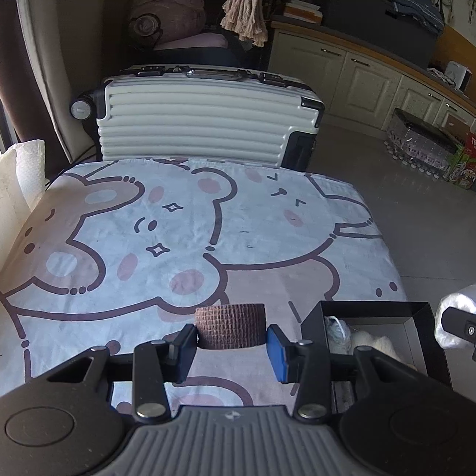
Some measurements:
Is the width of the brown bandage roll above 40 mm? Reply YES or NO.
NO
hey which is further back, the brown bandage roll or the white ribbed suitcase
The white ribbed suitcase is further.
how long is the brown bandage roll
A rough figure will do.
37 mm.
